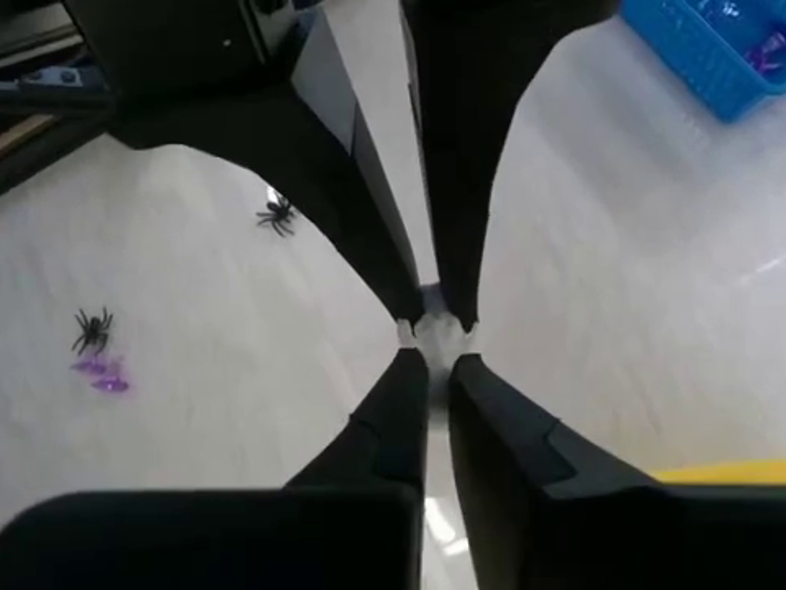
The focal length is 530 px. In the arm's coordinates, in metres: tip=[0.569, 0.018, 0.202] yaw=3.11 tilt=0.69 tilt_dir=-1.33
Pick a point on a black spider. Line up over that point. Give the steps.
Black spider: at (95, 325)
Going straight down, the gripper lands at: (498, 431)
Gap right in the picture ~ -0.261 m
Gap up in the picture ~ 0.071 m
Picture right, in the arm's axes = (cos(yaw), sin(yaw)) = (cos(3.11), sin(3.11)) = (-1.000, 0.032)
Picture up, in the arm's axes = (-sin(yaw), cos(yaw)) = (-0.032, -1.000)
Move = gap right * picture right + gap up * picture up = -0.261 * (-1.000, 0.032) + 0.071 * (-0.032, -1.000) = (0.259, -0.079) m
Goal = tip + move = (0.569, 0.018) + (0.259, -0.079) = (0.828, -0.061) m
Length of the move = sqrt(0.259**2 + (-0.079)**2) = 0.271 m
Lined up before moving (within 0.02 m)? 0.271 >= 0.02, so no
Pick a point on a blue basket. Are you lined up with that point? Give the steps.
Blue basket: at (703, 33)
Going straight down, the gripper lands at: (498, 431)
Gap right in the picture ~ 0.121 m
Gap up in the picture ~ 0.201 m
Picture right, in the arm's axes = (cos(yaw), sin(yaw)) = (cos(3.11), sin(3.11)) = (-1.000, 0.032)
Picture up, in the arm's axes = (-sin(yaw), cos(yaw)) = (-0.032, -1.000)
Move = gap right * picture right + gap up * picture up = 0.121 * (-1.000, 0.032) + 0.201 * (-0.032, -1.000) = (-0.127, -0.197) m
Goal = tip + move = (0.569, 0.018) + (-0.127, -0.197) = (0.442, -0.179) m
Length of the move = sqrt((-0.127)**2 + (-0.197)**2) = 0.234 m
Lined up (within 0.02 m)? 0.234 >= 0.02, so no
